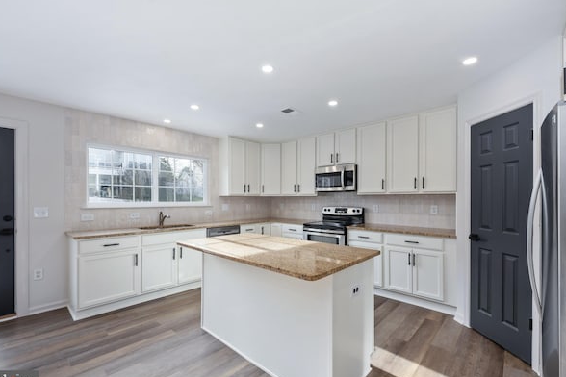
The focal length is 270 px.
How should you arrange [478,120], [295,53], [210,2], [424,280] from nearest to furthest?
[210,2] → [295,53] → [478,120] → [424,280]

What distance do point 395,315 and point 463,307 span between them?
692mm

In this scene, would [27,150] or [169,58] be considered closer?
[169,58]

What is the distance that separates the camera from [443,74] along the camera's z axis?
247 centimetres

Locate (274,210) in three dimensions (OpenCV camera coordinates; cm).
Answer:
(-19, 48, 600)

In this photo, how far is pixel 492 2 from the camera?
61.2 inches

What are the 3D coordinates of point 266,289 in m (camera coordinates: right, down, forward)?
(-0.13, 0.79, 2.11)

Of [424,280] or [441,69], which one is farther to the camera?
[424,280]

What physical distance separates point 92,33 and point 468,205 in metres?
3.56

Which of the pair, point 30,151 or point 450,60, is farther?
point 30,151

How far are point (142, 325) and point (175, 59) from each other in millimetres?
2665

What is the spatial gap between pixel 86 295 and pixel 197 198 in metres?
2.14

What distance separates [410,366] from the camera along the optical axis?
2.15 m

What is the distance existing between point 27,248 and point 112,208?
37.0 inches

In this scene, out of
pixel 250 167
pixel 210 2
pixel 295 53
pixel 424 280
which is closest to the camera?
pixel 210 2

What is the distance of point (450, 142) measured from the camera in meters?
3.27

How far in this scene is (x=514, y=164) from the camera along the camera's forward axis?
7.47ft

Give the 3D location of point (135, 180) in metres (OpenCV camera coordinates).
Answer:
(-2.19, -0.12, 3.96)

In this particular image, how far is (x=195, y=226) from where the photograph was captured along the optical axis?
404 cm

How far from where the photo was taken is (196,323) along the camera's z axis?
2.88 m

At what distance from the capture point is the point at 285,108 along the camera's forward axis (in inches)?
133

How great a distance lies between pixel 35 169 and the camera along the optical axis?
3085mm

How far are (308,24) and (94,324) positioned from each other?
351 cm
